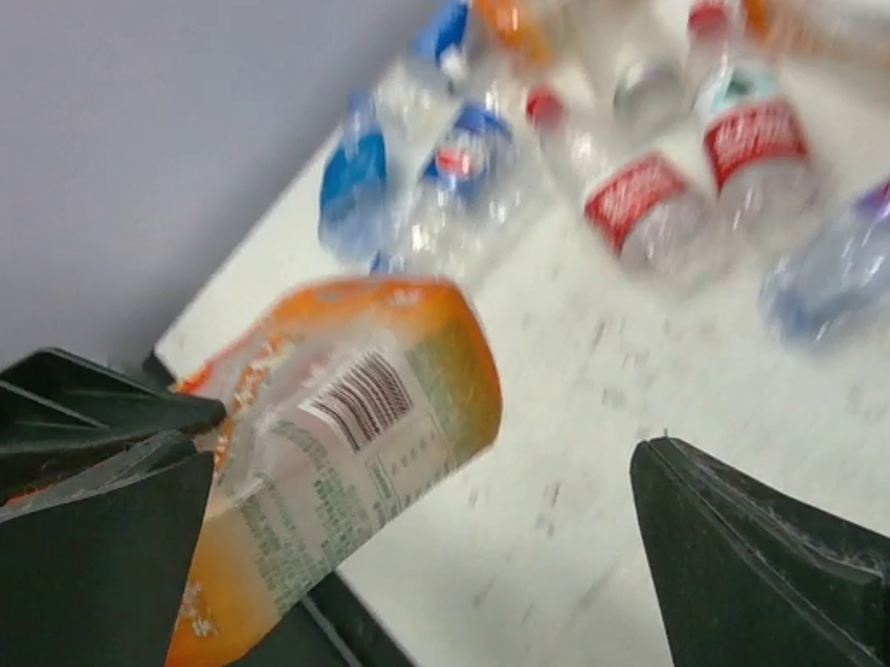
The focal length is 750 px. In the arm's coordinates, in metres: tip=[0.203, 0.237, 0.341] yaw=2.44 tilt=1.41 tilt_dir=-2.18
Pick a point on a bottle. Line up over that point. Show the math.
Bottle: pixel (337, 443)
Spot straight below the gripper: (734, 657)
Error right in the picture ≈ -0.044 m
Error up in the picture ≈ 0.021 m
Picture right, in the arm's axes = (cos(yaw), sin(yaw)) = (cos(2.44), sin(2.44)) = (-0.764, 0.645)
Picture up, in the arm's axes = (-sin(yaw), cos(yaw)) = (-0.645, -0.764)
Move = error right × picture right + error up × picture up = -0.044 × (-0.764, 0.645) + 0.021 × (-0.645, -0.764) = (0.020, -0.044) m
New position = tip + move = (0.203, 0.237) + (0.020, -0.044) = (0.223, 0.193) m
Distance to move = √(0.020² + (-0.044)²) = 0.048 m
Lined up before moving (within 0.02 m)? 0.048 ≥ 0.02, so no
